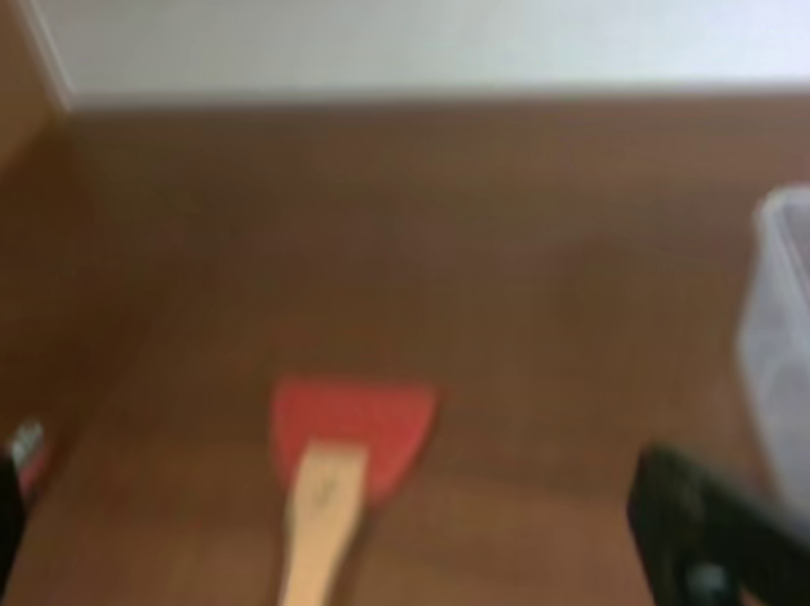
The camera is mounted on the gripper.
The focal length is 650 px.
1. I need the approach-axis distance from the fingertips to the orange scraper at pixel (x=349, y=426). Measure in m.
0.212 meters.
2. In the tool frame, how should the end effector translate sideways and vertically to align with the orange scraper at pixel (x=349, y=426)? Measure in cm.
1.1 centimeters right, 17.5 centimeters down.
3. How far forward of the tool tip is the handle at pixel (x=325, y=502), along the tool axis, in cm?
16.2 centimeters.
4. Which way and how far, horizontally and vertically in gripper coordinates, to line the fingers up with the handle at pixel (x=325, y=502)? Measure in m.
0.002 meters left, 0.180 meters down.
